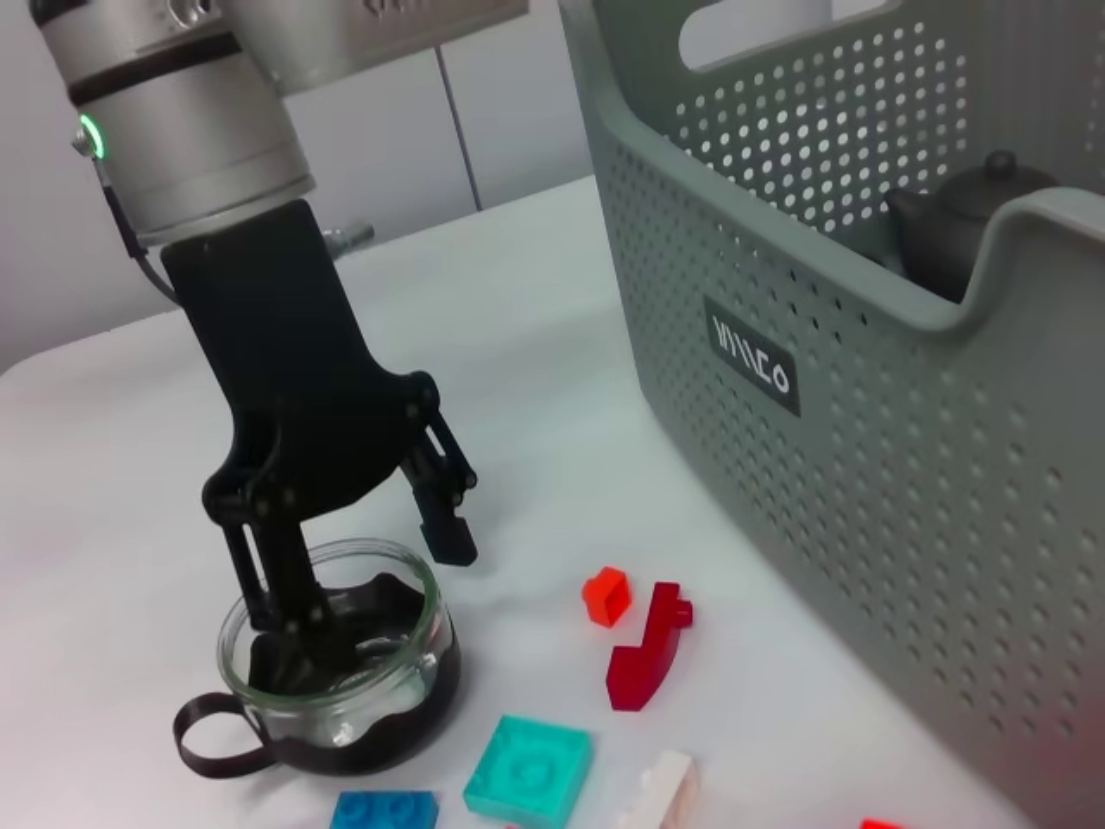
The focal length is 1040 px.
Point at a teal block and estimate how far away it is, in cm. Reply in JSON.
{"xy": [536, 764], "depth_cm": 33.5}
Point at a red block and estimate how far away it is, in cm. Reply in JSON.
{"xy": [634, 677], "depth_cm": 34.9}
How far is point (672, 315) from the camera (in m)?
0.380
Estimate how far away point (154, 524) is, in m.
0.501
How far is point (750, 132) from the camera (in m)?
0.480
